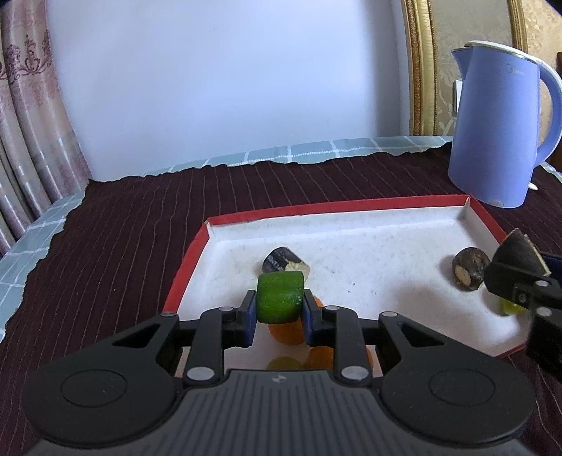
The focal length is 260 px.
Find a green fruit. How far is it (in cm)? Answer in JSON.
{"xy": [280, 292], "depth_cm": 13.6}
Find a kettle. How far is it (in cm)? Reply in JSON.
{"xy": [496, 152], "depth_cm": 25.2}
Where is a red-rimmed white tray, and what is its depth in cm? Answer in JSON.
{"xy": [375, 257], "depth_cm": 24.7}
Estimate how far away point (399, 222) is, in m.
0.27
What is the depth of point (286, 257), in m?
0.22
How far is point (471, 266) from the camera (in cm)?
18.7
